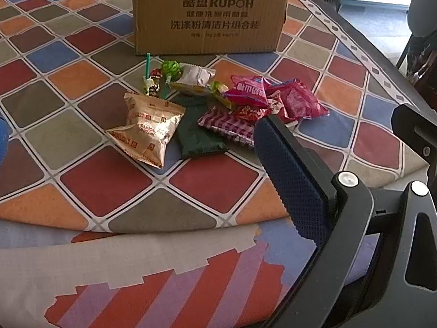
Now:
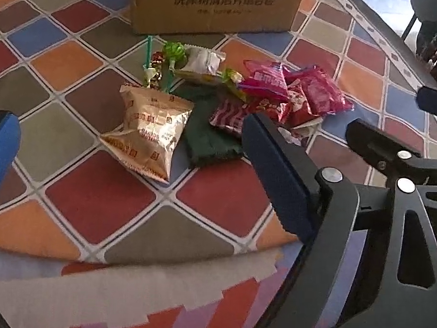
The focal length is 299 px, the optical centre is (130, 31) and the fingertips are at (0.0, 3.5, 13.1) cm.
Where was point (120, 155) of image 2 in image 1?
[123, 147]
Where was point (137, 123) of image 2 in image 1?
[137, 120]
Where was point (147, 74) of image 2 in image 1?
[146, 84]
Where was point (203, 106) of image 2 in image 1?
[193, 111]
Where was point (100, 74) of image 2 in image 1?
[108, 87]
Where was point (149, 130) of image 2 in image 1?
[146, 125]
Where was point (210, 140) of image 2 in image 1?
[198, 137]
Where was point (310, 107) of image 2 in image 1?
[287, 112]
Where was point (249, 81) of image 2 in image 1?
[233, 90]
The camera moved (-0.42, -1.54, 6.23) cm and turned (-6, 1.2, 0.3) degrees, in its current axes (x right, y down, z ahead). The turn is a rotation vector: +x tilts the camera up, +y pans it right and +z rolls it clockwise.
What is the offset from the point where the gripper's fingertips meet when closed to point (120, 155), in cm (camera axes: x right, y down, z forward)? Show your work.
Same point in image 1: (123, 147)
Lens distortion: small
With the camera's turn undone = (123, 147) rotated by (6, -1.2, -0.3) degrees = (118, 112)
Shift in y = 112 − 155 = -43 px
Pixels from centre = 112 − 31 = 81 px
Depth = (focal length × move down − pixels from centre × move ahead) ÷ shift = (299 × (-1.54) − 81 × 6.23) ÷ (-43) = (-460.46 − 504.63) ÷ (-43) = -965.09 ÷ (-43) = 22.4 cm
Right of the camera ≈ -0.8 cm
Down from the camera ≈ 9.9 cm
Offset = (right, down, depth) − fingertips = (-0.8, 9.9, 22.4) − (0.0, 3.5, 13.1) = (-0.8, 6.4, 9.3) cm
Would closing now pinch that exact spot? no
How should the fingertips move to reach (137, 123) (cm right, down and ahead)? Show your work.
Same point in image 1: (137, 120)
Lens distortion: small
With the camera's turn undone = (137, 120) rotated by (6, -1.2, -0.3) degrees = (131, 87)
Shift in y = 87 − 123 = -36 px
Pixels from centre = 87 − 31 = 56 px
Depth = (focal length × move down − pixels from centre × move ahead) ÷ shift = (299 × (-1.54) − 56 × 6.23) ÷ (-36) = (-460.46 − 348.88) ÷ (-36) = -809.34 ÷ (-36) = 22.5 cm
Right of the camera ≈ 0.5 cm
Down from the camera ≈ 7.2 cm
Offset = (right, down, depth) − fingertips = (0.5, 7.2, 22.5) − (0.0, 3.5, 13.1) = (0.5, 3.7, 9.4) cm
Would closing now pinch that exact spot? no
